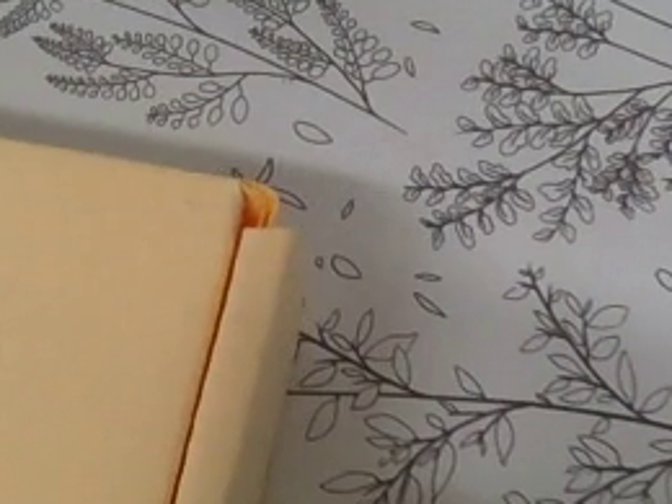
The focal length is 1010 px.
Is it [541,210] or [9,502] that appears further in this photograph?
[541,210]

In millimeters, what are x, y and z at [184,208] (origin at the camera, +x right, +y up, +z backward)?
(-18, 5, -121)

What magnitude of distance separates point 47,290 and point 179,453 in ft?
0.082

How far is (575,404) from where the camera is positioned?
14.8 centimetres

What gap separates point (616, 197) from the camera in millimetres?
160

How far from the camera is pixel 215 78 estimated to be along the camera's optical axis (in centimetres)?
16.8

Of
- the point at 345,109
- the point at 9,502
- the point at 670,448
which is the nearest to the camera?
the point at 9,502

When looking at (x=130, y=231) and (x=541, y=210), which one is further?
(x=541, y=210)

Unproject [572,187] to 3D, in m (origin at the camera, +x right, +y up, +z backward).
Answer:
(0.038, 0.010, -0.161)

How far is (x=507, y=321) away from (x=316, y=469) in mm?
36

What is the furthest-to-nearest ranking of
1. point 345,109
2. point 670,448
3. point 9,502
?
point 345,109 → point 670,448 → point 9,502

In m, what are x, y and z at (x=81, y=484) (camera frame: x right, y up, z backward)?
(-0.029, -0.026, -0.113)

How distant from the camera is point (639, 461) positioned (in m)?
0.145

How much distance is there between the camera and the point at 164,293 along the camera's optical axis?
11.8 cm

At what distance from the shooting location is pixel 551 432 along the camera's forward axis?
147 millimetres

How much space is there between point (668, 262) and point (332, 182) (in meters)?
0.054

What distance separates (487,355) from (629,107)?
4.9 cm

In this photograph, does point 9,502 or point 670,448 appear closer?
point 9,502

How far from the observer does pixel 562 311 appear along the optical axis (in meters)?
0.153

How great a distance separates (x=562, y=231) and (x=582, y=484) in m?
0.039

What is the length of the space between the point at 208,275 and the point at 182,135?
0.051 meters

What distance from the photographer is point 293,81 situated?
0.551 ft

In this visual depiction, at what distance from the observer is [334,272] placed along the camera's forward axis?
156 mm
